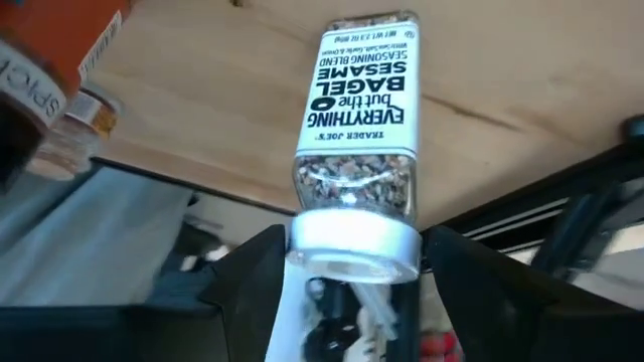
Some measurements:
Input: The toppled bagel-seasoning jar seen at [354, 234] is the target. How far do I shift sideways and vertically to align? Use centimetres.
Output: 0.2 centimetres to the left, then 1.0 centimetres up
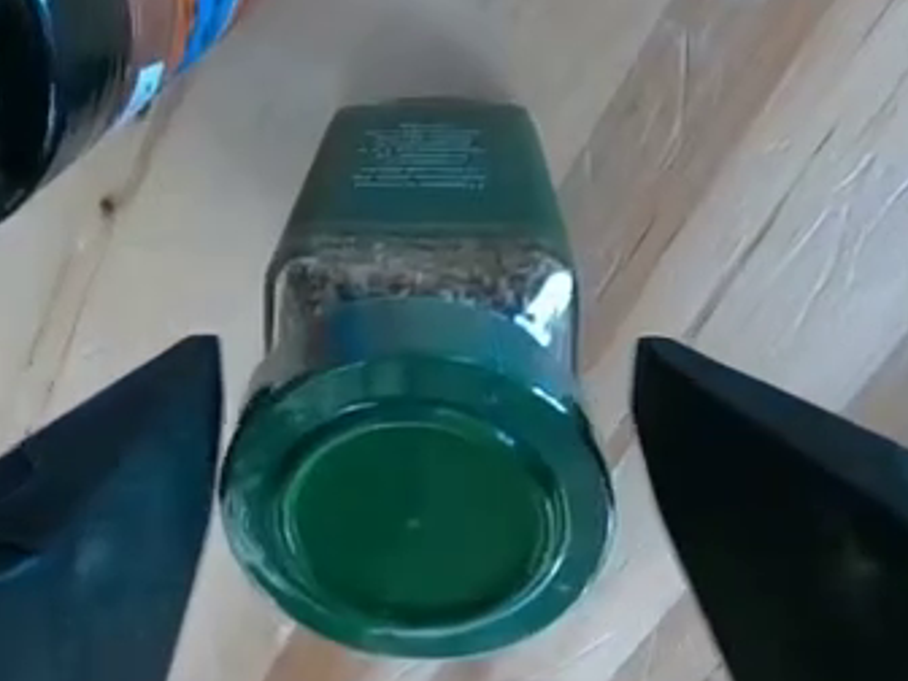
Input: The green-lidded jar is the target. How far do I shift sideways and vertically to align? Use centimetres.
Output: 0.3 centimetres to the left, then 0.3 centimetres down
